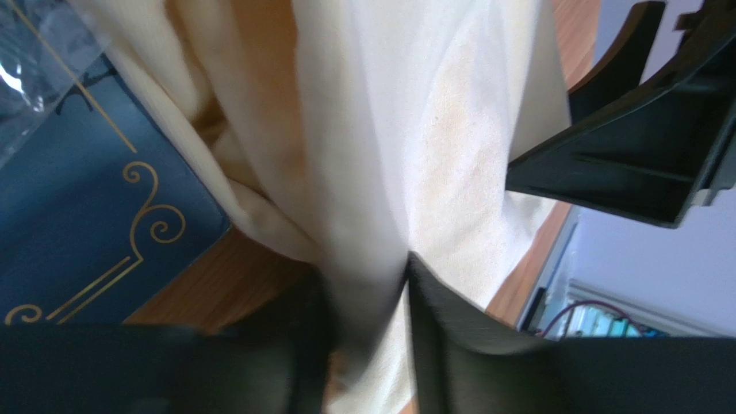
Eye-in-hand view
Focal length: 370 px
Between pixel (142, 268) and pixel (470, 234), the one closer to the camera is pixel (142, 268).
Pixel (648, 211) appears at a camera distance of 17.8 cm.
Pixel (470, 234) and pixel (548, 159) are 5.4 cm apart.
